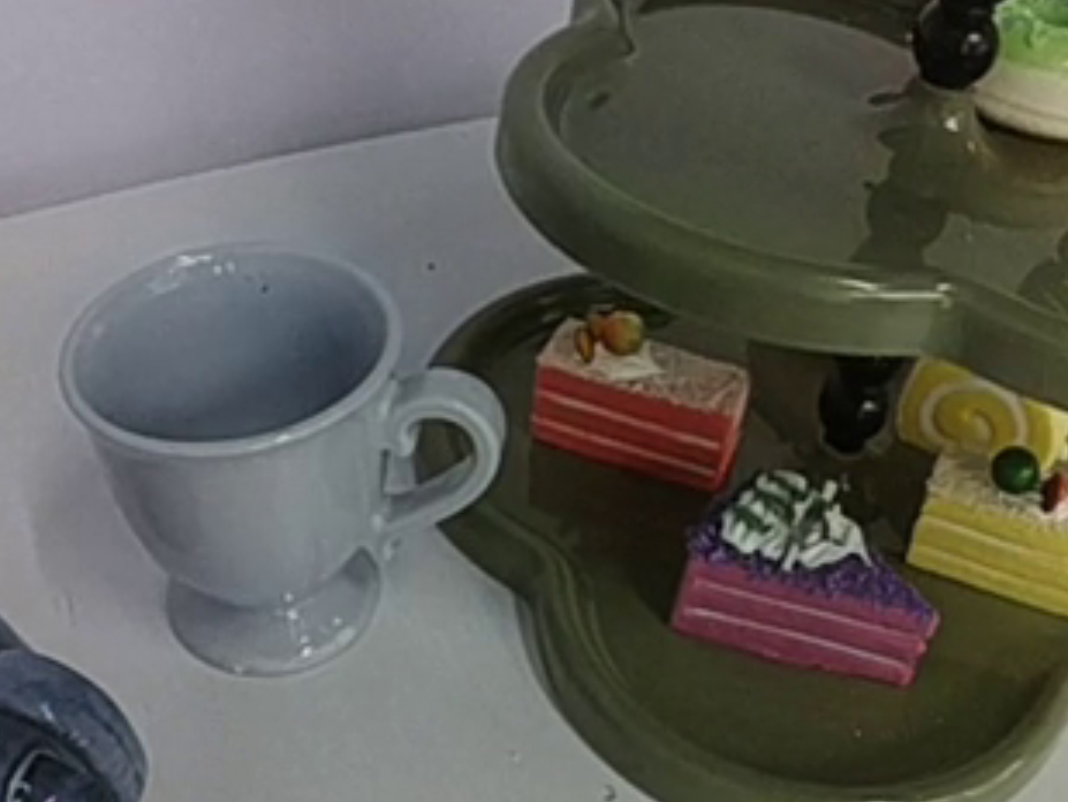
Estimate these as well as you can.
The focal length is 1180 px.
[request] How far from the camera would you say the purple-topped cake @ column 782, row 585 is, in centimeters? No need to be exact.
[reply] 32 cm.
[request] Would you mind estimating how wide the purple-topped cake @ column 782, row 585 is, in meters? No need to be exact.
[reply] 0.07 m.
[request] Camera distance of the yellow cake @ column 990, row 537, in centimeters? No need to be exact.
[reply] 34 cm.
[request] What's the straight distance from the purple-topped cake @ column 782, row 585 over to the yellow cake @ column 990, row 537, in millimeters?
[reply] 73 mm.
